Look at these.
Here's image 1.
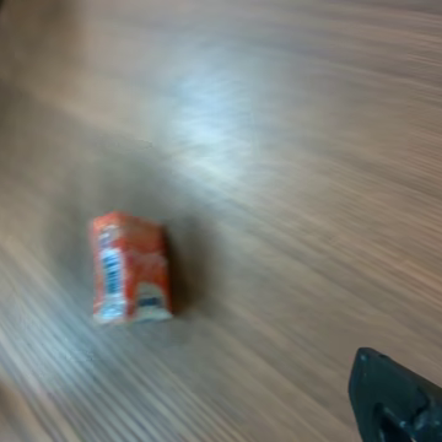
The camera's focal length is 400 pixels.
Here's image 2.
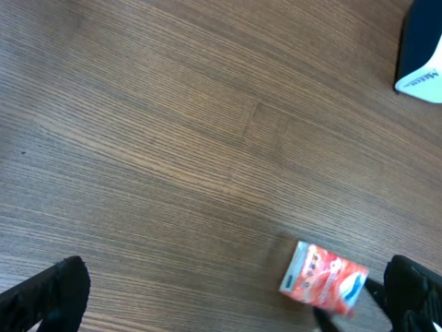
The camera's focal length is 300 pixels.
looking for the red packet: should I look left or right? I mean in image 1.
left

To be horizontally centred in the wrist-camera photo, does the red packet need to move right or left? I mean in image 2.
left

